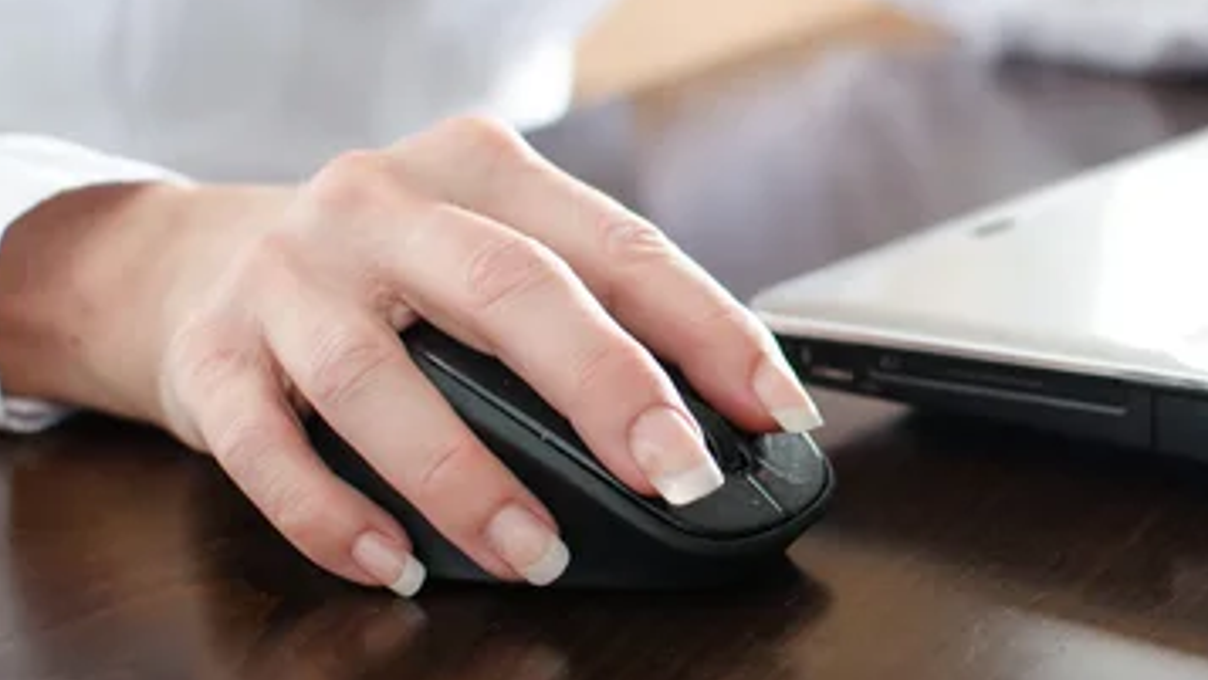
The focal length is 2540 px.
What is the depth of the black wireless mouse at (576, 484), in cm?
55.6
